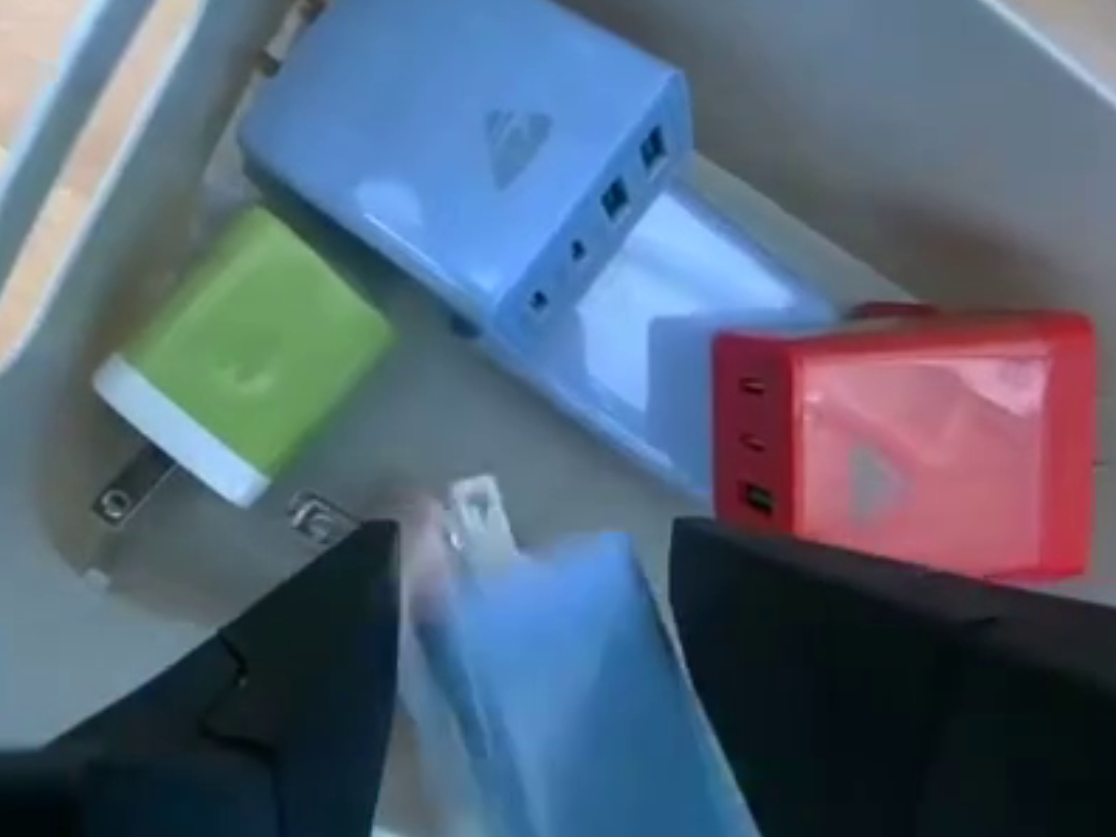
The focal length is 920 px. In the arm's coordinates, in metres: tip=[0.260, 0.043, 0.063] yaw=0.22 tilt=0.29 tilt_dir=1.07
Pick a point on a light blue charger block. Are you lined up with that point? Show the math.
Light blue charger block: at (567, 677)
Where the gripper would land: (549, 561)
Error right in the image ≈ -0.002 m
Error up in the image ≈ -0.008 m
Image right, in the arm's axes = (cos(yaw), sin(yaw)) = (cos(0.22), sin(0.22)) = (0.976, 0.218)
Image up, in the arm's axes = (-sin(yaw), cos(yaw)) = (-0.218, 0.976)
Move = error right · image right + error up · image up = -0.002 · (0.976, 0.218) + (-0.008) · (-0.218, 0.976) = (0.000, -0.008) m
New position = tip + move = (0.260, 0.043) + (0.000, -0.008) = (0.260, 0.035) m
Distance to move = √(0.000² + (-0.008)²) = 0.008 m
Lined up (within 0.02 m)? 0.008 < 0.02, so yes
